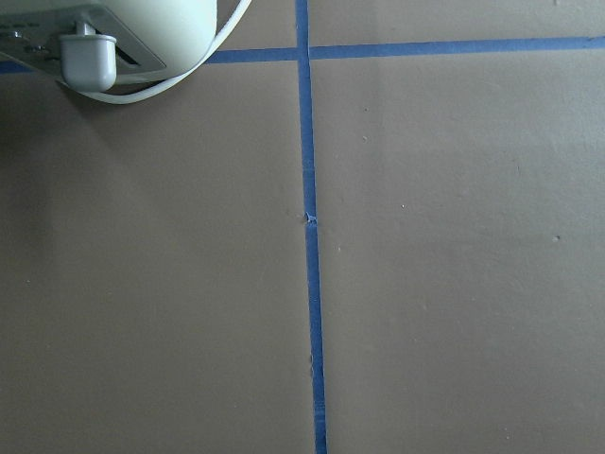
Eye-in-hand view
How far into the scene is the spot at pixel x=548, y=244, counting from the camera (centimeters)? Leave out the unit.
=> 36.4
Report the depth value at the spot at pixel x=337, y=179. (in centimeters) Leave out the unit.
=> 35.8
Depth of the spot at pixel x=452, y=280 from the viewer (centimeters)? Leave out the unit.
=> 36.5
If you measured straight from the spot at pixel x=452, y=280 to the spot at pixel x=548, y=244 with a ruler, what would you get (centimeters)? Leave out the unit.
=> 8.5
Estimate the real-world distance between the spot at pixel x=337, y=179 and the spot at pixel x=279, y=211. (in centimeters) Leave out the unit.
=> 5.4
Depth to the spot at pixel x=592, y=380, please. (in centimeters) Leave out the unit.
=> 37.3
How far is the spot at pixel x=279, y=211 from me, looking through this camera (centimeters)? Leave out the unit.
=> 35.9
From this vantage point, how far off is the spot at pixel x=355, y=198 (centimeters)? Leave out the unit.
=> 35.9
